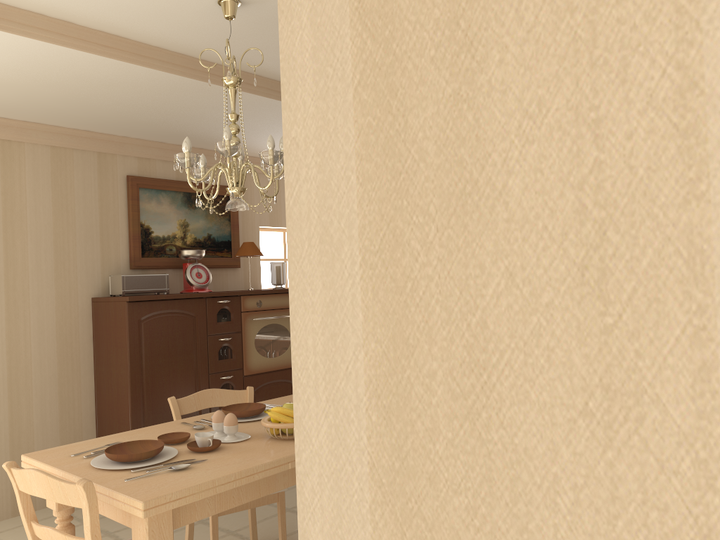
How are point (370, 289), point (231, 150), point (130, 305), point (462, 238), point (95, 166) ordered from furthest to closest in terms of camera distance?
point (95, 166), point (130, 305), point (231, 150), point (370, 289), point (462, 238)

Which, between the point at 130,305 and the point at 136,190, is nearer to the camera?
the point at 130,305

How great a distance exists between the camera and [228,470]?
2084 mm

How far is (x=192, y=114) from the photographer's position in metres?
4.00

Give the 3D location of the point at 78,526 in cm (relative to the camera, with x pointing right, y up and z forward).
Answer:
(-167, -152, 370)

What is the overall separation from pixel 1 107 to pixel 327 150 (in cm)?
407

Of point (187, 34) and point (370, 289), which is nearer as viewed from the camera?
point (370, 289)

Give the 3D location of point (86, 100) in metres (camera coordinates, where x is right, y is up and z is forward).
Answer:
(-1.59, 0.98, 3.63)

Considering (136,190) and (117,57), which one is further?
(136,190)

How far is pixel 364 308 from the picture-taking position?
30 cm

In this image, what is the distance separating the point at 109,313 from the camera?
4.16 metres

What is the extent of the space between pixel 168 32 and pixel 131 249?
200 cm

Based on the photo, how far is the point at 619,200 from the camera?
22 cm

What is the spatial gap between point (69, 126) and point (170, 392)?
191 centimetres

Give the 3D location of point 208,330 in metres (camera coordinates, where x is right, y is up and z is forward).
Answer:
(-1.08, -0.43, 4.46)

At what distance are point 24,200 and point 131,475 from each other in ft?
8.72

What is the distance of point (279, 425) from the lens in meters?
2.41

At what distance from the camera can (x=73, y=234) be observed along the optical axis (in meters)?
4.25

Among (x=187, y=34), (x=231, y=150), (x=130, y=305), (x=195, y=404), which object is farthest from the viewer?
(x=130, y=305)

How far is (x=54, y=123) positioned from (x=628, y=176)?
14.7 ft

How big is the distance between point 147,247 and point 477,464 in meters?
4.67

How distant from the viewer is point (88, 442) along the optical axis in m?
2.54

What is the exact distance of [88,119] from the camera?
401 centimetres
